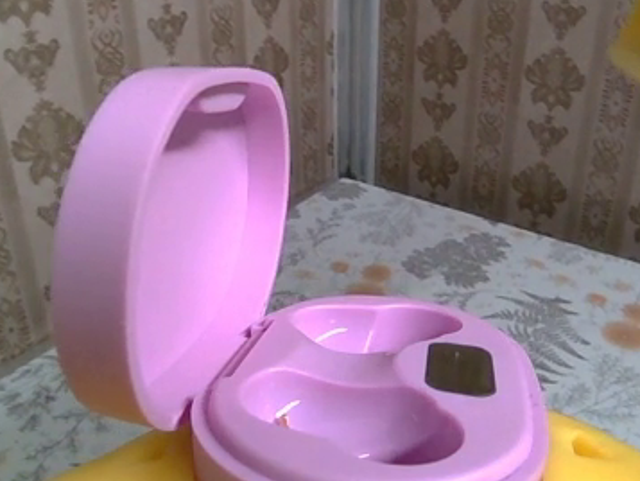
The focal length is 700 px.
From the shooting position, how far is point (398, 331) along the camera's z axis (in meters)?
0.109

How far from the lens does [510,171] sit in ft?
2.734

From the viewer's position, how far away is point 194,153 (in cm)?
9.3

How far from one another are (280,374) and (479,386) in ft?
0.077

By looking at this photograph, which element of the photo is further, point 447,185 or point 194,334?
point 447,185

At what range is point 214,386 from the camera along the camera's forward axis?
79 millimetres

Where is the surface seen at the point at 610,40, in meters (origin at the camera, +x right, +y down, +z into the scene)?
(0.302, -0.208, 0.699)

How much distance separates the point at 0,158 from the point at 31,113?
43 mm

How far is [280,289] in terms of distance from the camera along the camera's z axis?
26.84 inches

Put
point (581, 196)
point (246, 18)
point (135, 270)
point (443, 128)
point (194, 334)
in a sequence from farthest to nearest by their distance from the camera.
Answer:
point (443, 128) > point (581, 196) > point (246, 18) > point (194, 334) > point (135, 270)

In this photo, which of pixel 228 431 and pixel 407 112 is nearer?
pixel 228 431

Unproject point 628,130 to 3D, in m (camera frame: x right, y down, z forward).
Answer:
(0.330, -0.118, 0.725)

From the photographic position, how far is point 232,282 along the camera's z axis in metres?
0.106

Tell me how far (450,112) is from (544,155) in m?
0.127

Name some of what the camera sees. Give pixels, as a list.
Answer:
- pink charging case [364, 444]

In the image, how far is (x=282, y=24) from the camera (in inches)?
30.82

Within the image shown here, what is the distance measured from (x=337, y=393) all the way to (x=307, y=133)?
813mm

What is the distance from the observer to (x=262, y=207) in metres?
0.111
